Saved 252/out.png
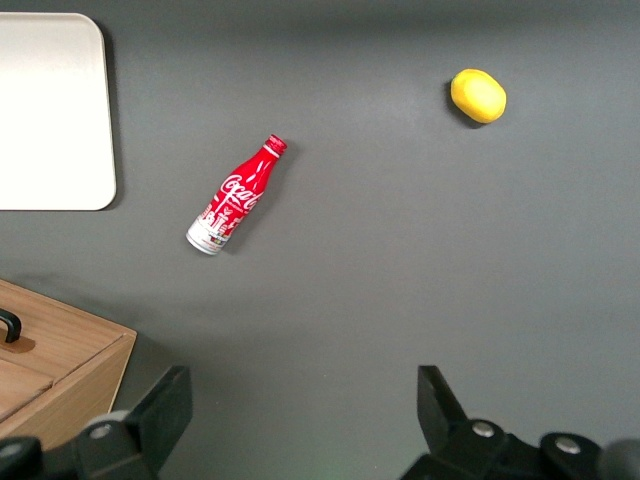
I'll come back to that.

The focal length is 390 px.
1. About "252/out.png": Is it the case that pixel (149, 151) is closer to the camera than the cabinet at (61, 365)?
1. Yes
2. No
2
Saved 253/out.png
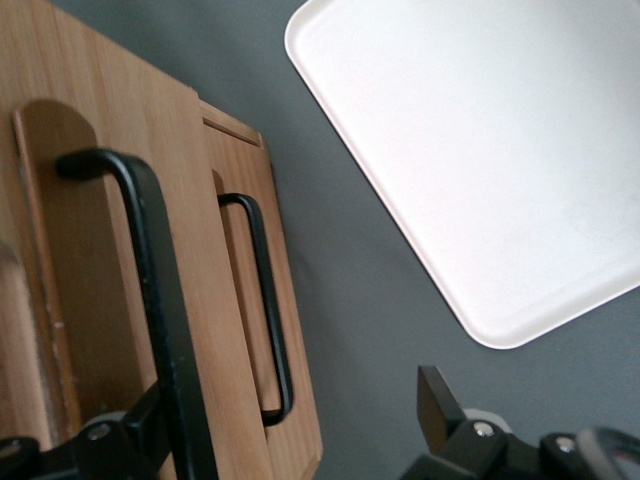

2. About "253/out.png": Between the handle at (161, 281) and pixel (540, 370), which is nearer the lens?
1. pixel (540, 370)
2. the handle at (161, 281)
2
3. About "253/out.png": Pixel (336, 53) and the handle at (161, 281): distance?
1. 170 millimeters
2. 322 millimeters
2
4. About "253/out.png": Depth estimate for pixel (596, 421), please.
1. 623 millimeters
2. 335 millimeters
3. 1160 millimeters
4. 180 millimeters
2
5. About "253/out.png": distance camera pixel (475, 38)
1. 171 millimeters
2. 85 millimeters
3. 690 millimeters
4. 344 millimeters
4
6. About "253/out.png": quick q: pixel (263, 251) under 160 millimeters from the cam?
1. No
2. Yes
1
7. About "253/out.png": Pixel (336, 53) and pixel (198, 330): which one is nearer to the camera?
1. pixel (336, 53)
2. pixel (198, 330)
2
